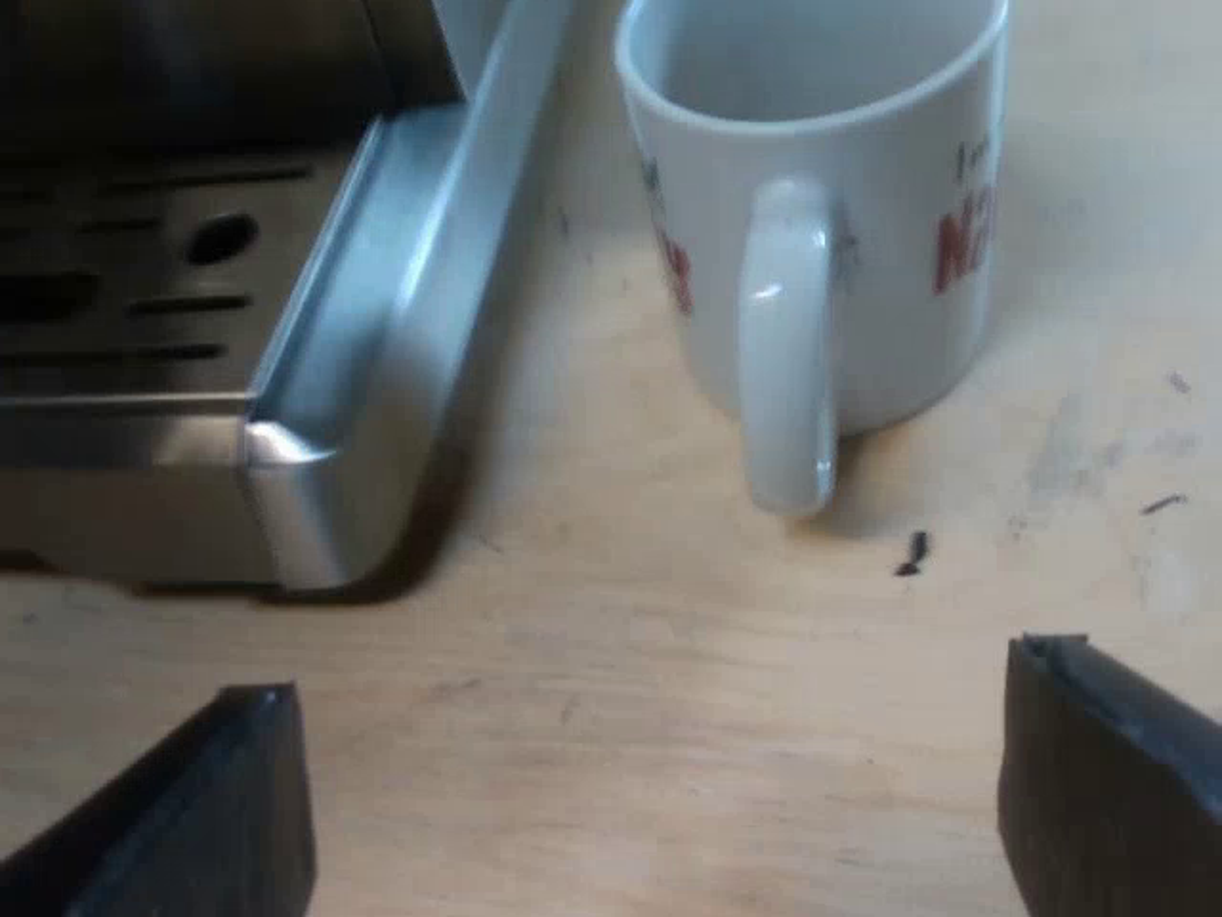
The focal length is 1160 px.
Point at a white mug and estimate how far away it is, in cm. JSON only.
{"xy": [821, 134], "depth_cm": 22.4}
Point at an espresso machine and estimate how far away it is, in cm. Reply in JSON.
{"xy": [256, 191], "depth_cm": 30.8}
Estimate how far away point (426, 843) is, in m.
0.248
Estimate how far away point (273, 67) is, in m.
0.324
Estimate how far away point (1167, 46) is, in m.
0.365
